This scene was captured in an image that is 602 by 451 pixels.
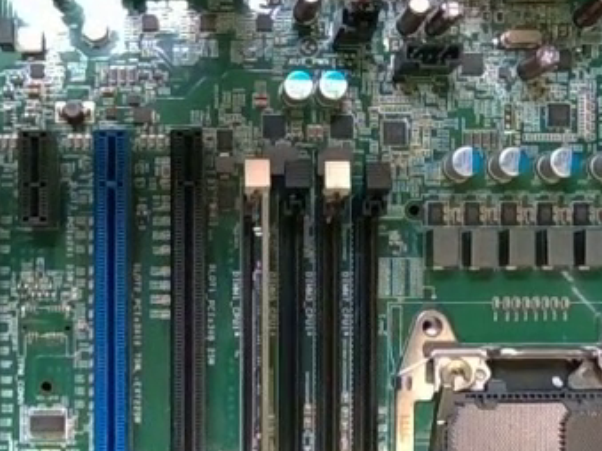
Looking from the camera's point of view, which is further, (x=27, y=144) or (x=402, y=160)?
(x=402, y=160)

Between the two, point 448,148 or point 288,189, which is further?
point 448,148

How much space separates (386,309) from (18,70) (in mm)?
123

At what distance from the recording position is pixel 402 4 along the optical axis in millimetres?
207

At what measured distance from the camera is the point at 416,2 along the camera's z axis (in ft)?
0.642

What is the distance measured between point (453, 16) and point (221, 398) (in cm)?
12.0

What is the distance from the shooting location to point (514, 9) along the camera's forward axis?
21.2 centimetres

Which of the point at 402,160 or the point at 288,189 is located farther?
the point at 402,160

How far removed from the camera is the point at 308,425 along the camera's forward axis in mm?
192

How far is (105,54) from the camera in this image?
0.643 feet

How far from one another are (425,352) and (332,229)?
4.3 centimetres

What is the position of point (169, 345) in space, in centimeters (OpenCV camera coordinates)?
(-3.7, 3.3, 19.0)

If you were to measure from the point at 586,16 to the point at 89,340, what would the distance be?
0.163 m

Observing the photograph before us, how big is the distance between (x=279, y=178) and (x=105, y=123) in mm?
51

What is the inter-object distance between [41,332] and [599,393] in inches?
6.16

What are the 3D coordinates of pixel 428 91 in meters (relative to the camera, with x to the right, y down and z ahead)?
(0.035, -0.037, 0.206)

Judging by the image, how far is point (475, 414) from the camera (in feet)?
0.648

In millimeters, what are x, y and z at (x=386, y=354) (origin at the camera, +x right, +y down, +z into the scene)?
(23, 36, 197)

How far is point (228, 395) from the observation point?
0.626 ft

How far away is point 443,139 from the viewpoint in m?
0.205

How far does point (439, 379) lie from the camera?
0.196m
